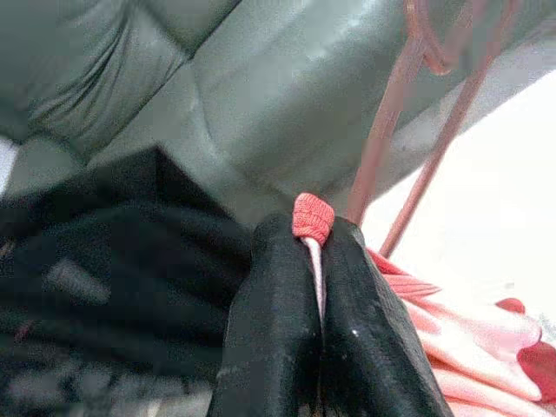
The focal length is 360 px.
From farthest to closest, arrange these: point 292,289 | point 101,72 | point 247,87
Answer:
point 101,72
point 247,87
point 292,289

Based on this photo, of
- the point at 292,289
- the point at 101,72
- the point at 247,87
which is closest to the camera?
the point at 292,289

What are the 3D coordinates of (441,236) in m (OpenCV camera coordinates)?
(0.361, 0.067, 0.778)

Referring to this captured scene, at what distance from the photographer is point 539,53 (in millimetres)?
802

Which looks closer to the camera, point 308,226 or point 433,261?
point 308,226

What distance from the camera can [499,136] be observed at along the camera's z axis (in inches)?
31.03

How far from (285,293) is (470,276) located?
30.45 inches

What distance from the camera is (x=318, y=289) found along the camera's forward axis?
66mm

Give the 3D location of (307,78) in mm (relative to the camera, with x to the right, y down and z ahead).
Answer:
(51, -241, 661)

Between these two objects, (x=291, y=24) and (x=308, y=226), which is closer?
(x=308, y=226)

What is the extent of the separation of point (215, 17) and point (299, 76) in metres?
0.449

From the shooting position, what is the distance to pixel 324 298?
0.213 feet

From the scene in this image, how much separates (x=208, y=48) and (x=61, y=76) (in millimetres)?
413

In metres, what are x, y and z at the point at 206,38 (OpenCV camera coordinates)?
(-0.205, -0.470, 0.980)

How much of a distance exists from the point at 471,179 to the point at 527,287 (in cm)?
25.7

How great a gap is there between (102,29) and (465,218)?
1.032m

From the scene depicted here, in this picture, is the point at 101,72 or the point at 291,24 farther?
the point at 101,72

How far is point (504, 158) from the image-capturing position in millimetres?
766

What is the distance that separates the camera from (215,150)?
71.8 centimetres

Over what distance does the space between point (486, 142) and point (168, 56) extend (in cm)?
86.1

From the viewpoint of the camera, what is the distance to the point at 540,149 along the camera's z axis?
2.399 ft

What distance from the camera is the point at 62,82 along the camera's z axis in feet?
3.148

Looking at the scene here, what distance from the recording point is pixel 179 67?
1.003 metres
